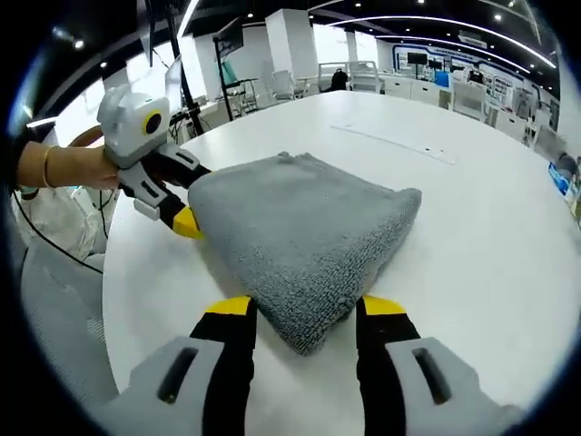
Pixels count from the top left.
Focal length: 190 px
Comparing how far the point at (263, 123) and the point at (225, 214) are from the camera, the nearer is the point at (225, 214).
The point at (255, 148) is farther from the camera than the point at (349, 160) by 9.7 cm.
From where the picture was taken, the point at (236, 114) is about 206.0 cm away.
